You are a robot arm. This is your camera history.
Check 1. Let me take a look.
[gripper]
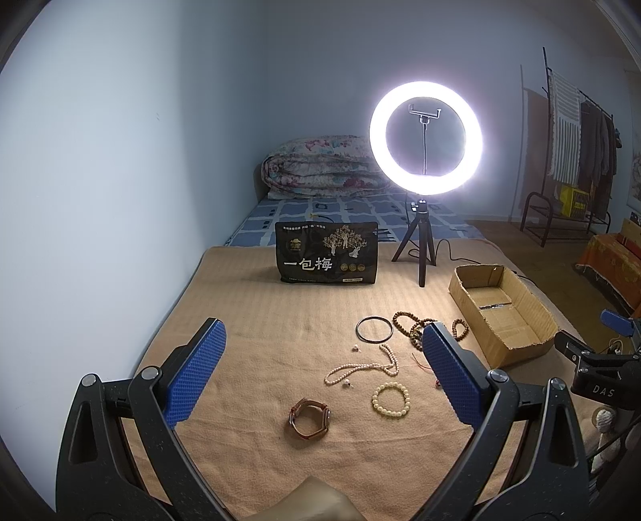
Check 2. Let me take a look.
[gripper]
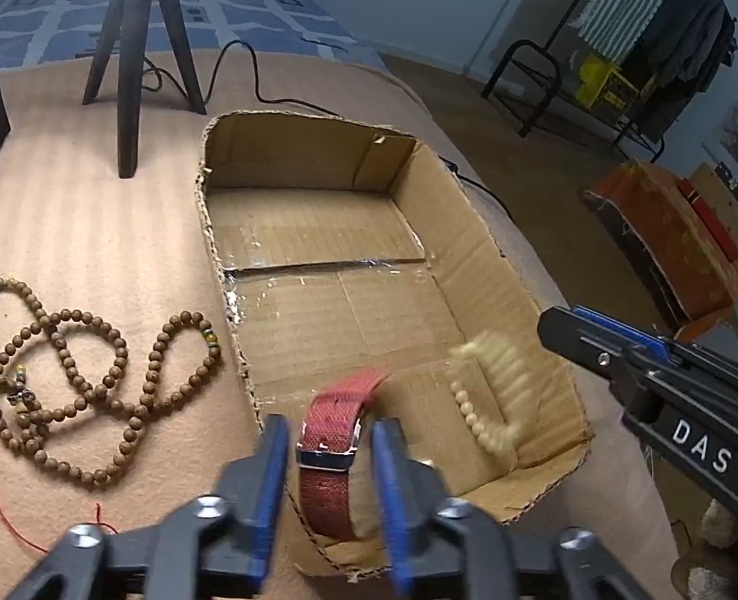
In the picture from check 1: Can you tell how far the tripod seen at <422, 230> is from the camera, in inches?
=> Around 22.1 in.
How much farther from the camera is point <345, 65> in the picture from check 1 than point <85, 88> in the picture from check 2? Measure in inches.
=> 40.8 in.
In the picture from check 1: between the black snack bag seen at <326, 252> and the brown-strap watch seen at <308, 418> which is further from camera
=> The black snack bag.
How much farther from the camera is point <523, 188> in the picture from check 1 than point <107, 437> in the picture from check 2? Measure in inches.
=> 60.9 in.
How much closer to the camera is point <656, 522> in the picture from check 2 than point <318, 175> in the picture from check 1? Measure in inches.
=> 39.1 in.
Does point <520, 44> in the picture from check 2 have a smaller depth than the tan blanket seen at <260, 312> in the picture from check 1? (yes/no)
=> No.
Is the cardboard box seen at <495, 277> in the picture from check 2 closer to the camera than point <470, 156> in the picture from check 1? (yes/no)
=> Yes.
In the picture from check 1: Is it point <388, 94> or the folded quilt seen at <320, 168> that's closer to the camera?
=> Point <388, 94>.
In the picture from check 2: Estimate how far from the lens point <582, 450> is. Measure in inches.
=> Around 7.5 in.
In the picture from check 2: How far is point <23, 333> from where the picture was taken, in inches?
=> Around 6.2 in.
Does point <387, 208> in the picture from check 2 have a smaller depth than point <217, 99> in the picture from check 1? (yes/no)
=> Yes.
